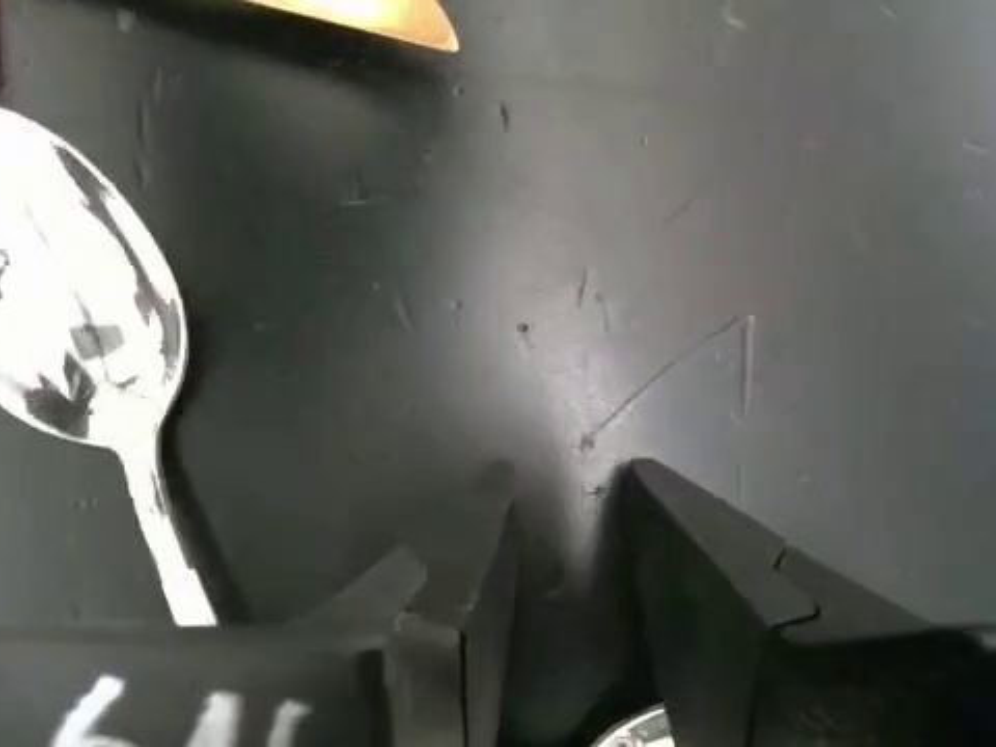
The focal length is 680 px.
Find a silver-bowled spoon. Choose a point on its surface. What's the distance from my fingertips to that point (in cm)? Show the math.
Where the fingertips would meet: pixel (574, 490), depth ≈ 10.9 cm
Silver-bowled spoon: pixel (44, 293), depth ≈ 10.7 cm
Ahead = object depth - fingertip depth = 10.7 - 10.9 = -0.2 cm
Right of the fingertips ≈ -8.5 cm
Down from the fingertips ≈ -3.2 cm
Distance = √(ahead² + right² + down²) = √((-0.2)² + (-8.5)² + (-3.2)²) = 9.1 cm
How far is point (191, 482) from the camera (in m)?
0.104
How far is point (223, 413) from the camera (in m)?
0.105
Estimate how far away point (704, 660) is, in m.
0.074
